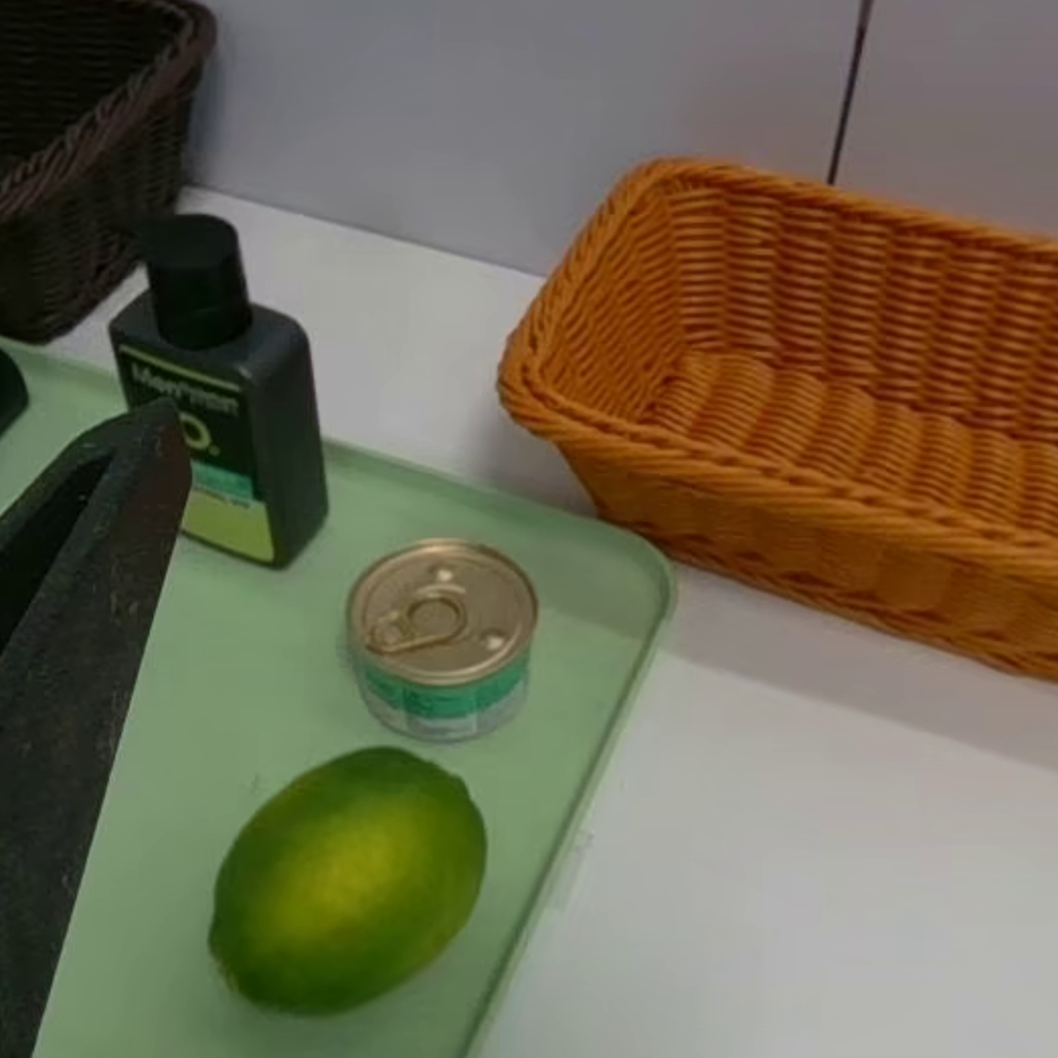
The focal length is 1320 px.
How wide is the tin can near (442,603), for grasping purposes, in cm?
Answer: 6cm.
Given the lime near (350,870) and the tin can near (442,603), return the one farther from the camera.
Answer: The tin can.
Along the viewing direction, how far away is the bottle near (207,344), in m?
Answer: 0.43m.
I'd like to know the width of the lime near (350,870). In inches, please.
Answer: 3in.
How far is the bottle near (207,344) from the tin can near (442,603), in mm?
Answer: 117mm.
